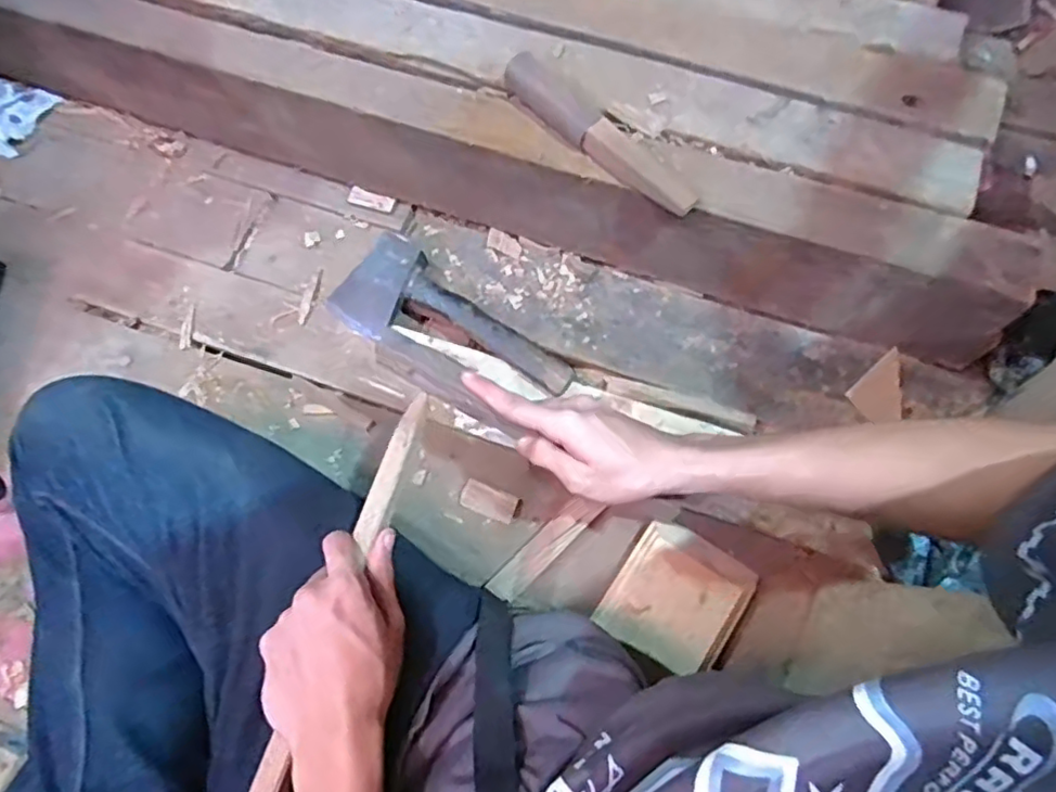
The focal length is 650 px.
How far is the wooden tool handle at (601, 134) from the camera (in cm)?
59.3
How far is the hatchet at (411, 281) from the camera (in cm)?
67.5
